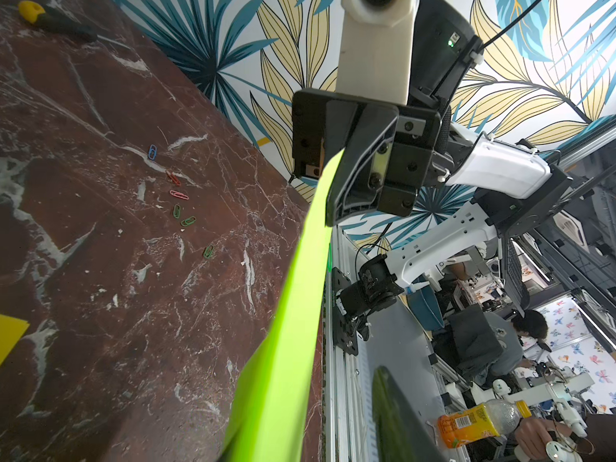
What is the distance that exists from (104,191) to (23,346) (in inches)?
6.60

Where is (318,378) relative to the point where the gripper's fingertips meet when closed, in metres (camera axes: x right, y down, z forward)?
(0.010, 0.175, 0.327)

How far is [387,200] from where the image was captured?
18.9cm

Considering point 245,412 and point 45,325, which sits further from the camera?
point 45,325

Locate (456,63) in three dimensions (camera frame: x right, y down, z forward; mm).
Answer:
(125, -131, 207)

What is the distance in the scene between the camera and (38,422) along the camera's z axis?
19.7 centimetres

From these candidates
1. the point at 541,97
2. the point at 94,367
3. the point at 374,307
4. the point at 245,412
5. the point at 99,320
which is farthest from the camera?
the point at 541,97

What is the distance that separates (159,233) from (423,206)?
726mm

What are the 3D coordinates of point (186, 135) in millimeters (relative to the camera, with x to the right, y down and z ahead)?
(-220, -163, 494)

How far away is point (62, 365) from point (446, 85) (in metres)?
0.385

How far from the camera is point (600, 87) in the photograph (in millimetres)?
577

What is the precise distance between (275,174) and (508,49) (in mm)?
613

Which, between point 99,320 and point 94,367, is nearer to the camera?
point 94,367

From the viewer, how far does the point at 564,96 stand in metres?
0.594

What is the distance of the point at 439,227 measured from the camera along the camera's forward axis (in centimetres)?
46.4

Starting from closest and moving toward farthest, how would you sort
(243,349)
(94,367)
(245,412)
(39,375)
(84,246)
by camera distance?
(245,412) → (39,375) → (94,367) → (84,246) → (243,349)

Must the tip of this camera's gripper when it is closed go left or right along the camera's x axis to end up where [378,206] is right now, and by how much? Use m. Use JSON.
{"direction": "right", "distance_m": 0.045}

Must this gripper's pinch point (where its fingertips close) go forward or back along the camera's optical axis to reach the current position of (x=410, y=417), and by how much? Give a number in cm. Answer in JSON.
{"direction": "back", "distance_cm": 2.7}

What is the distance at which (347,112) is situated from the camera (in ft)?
0.511

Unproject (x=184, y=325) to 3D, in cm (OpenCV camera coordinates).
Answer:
(-13.9, 10.1, 30.8)

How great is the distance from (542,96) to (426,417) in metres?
0.801

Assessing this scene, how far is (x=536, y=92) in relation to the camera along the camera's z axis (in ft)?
1.946

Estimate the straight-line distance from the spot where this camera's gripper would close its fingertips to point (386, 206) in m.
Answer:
0.128

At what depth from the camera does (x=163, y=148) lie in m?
0.431

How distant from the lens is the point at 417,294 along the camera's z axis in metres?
0.924

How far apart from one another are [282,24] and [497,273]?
36.58 inches
